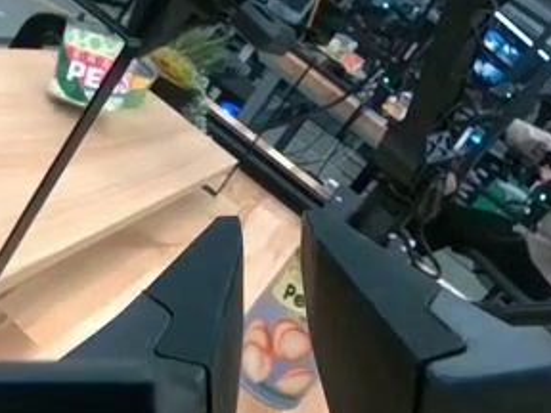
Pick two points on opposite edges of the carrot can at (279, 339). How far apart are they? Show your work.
Actual size ~ 9.2 cm
Endpoints: (279, 272), (279, 408)
Apparent size = 408 - 272 = 136 px
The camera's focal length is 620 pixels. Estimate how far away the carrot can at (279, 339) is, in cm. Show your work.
Depth = focal length * actual size / apparent size = 620 * 9.2 / 136 = 41.9 cm
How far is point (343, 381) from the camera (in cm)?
8.0
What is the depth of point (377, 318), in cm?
6.9
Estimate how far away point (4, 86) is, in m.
0.468
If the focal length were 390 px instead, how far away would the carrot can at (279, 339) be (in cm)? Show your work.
Depth = focal length * actual size / apparent size = 390 * 9.2 / 136 = 26.4 cm
